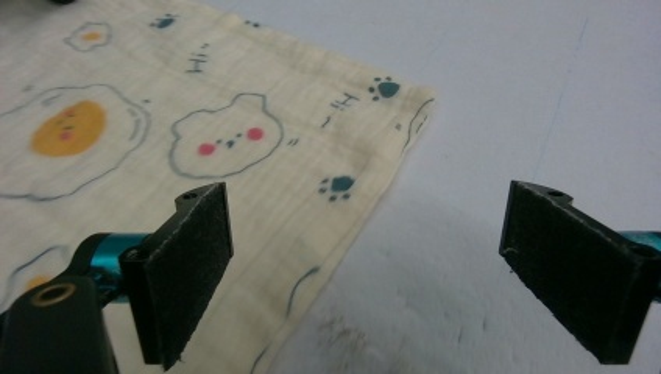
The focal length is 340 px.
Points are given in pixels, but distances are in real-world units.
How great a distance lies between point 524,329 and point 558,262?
0.188 ft

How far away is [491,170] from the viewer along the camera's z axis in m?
0.154

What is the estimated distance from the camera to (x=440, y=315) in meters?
0.123

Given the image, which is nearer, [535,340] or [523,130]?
[535,340]

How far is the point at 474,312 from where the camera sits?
0.123 m

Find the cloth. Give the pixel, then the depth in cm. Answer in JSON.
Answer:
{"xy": [233, 100], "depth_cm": 18.1}

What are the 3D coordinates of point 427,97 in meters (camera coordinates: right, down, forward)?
(0.052, -0.047, 0.179)

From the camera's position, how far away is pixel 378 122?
17.1cm

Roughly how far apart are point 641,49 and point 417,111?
0.468ft

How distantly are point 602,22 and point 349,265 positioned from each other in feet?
0.727

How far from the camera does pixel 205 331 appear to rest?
0.122 m

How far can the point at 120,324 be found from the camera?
11.2 cm

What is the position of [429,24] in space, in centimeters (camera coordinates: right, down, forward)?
(6.2, -10.2, 21.1)

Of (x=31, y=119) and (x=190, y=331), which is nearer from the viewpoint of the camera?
(x=190, y=331)

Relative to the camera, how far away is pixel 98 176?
0.158 meters

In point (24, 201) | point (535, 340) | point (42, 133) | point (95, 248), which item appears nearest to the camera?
point (95, 248)

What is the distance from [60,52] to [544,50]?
0.956ft

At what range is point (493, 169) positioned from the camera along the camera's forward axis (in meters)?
0.155
